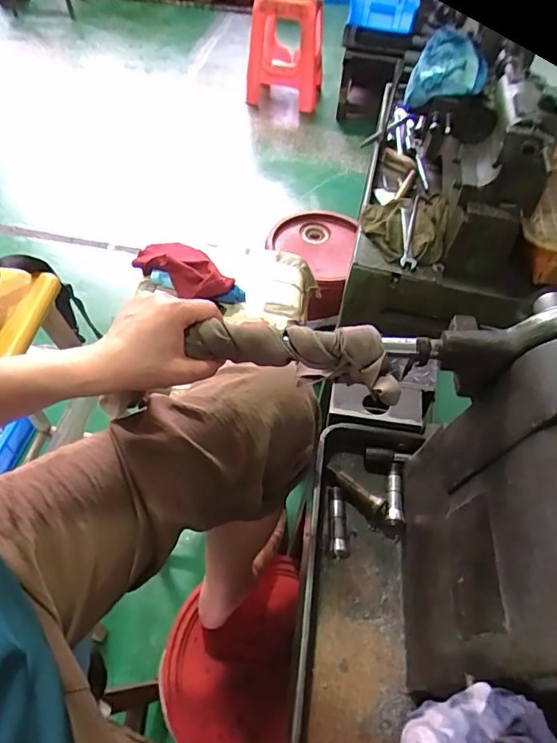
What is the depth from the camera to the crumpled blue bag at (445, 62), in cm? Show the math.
Edge pixels: (410, 75), (487, 75)
Physical span parallel to the image plane ≈ 11.3 cm
Span in pixels = 487 - 410 = 77 px
Focal length ≈ 480 px
Distance from the camera = focal length * physical span / span in pixels = 480 * 11.3 / 77 = 70.4 cm
